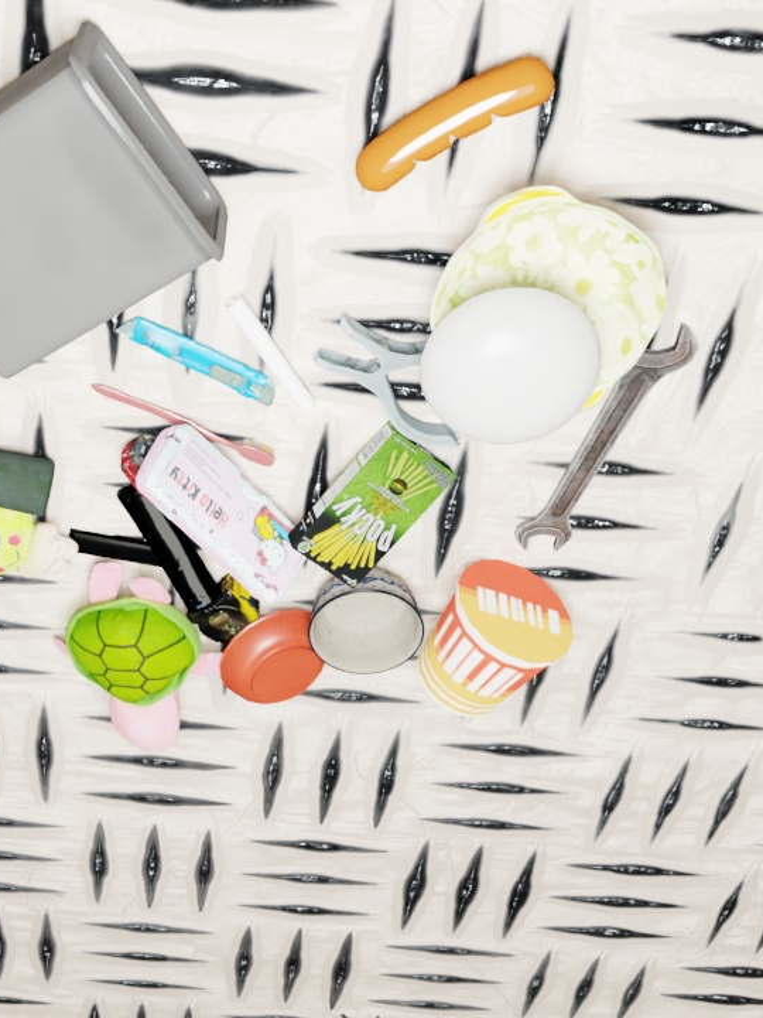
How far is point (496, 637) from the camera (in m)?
1.238
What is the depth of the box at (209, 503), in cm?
121.8
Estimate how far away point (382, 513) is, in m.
1.212
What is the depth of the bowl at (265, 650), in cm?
134.4
